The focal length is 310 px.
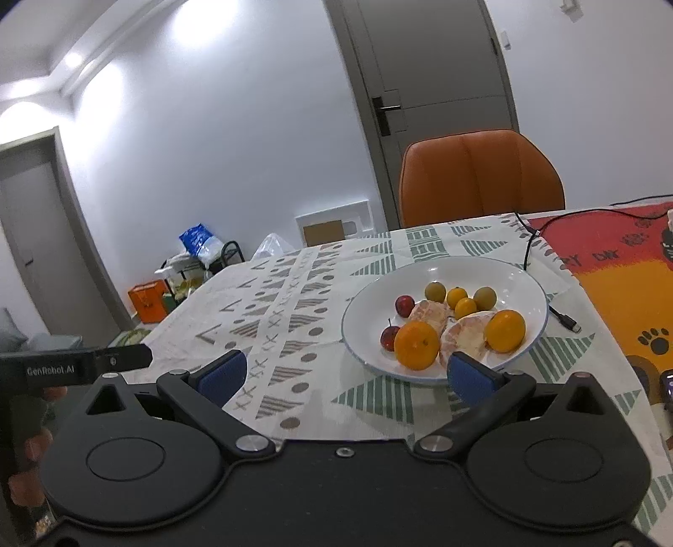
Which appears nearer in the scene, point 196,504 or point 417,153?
point 196,504

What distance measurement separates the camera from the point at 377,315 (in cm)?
34.4

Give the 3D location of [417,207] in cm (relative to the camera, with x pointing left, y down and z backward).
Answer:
(-18.3, -17.7, -76.1)

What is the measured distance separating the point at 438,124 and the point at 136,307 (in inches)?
107.03

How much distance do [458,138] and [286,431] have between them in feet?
2.83

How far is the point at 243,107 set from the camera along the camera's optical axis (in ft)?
5.36

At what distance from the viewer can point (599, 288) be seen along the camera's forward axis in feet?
0.95

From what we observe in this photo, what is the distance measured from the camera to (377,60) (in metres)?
1.41

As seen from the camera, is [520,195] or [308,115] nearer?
[520,195]

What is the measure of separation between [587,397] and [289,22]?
2.03 meters

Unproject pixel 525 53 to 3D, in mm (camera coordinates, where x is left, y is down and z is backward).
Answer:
(-840, -1041, -994)

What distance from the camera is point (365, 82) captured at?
148.3cm

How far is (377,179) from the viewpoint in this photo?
1.72m

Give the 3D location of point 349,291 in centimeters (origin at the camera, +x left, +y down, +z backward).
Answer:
(-0.6, 2.0, -44.3)

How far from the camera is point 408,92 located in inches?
57.90

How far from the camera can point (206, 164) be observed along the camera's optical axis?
1.83 metres

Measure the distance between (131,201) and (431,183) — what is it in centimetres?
230.6

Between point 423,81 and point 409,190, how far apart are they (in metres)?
1.10

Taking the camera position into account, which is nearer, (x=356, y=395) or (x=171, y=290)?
(x=356, y=395)

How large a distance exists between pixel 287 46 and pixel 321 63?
0.24 meters

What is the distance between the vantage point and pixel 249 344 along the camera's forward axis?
39.3 centimetres

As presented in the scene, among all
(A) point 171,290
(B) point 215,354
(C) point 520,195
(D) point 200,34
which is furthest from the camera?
(A) point 171,290

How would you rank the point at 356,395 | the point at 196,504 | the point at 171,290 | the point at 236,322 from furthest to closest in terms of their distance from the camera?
the point at 171,290 > the point at 236,322 > the point at 356,395 > the point at 196,504
